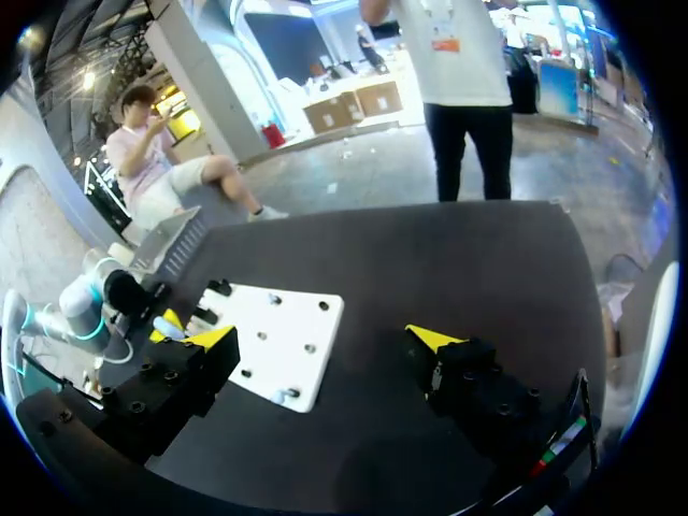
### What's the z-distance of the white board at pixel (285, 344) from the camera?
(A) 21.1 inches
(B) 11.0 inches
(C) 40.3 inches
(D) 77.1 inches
B

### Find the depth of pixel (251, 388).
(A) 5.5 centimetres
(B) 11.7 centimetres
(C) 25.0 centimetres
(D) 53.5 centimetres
C

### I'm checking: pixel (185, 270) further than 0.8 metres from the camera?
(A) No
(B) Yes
A

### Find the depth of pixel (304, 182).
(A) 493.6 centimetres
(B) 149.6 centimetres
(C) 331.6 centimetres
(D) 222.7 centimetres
D

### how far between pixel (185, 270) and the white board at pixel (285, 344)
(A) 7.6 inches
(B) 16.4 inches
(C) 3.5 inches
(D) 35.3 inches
B

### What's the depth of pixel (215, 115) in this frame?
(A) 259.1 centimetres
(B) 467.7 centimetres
A

